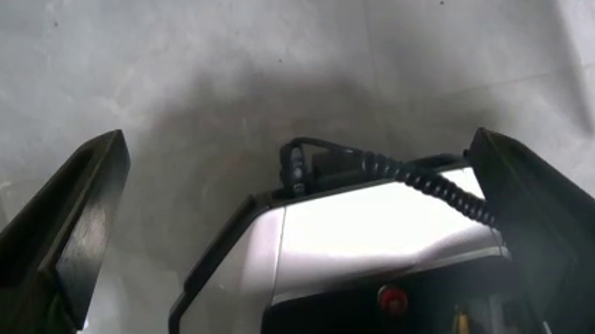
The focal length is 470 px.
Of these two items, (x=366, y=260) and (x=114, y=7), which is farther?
(x=114, y=7)

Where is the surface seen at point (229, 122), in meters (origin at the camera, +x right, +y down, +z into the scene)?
(-0.100, -0.065, 0.668)

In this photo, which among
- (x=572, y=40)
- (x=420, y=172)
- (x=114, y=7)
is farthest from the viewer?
(x=572, y=40)

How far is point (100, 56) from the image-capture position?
625mm

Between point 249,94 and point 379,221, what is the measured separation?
0.975 ft

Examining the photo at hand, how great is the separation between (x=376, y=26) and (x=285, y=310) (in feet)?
1.38

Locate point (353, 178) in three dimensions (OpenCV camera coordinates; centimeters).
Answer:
(5.4, 1.1, 46.6)

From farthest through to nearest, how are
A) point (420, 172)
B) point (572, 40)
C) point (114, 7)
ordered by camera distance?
point (572, 40)
point (114, 7)
point (420, 172)

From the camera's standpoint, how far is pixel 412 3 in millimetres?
672

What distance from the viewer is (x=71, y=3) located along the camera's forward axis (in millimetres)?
606

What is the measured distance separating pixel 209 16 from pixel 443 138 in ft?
1.26

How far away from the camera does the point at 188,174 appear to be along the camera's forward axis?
26.52 inches

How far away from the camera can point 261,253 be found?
0.45m

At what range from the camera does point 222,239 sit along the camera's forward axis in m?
0.47

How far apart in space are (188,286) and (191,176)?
0.22 m

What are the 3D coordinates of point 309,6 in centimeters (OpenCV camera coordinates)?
(1.5, -22.6, 65.3)

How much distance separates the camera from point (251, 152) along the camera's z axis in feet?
2.23

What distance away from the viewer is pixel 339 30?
66.5cm

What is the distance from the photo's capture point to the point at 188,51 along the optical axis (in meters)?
0.64

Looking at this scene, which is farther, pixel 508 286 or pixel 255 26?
pixel 255 26

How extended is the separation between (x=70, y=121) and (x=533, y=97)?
67.8cm

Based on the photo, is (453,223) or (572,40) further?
(572,40)

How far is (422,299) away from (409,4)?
412 millimetres
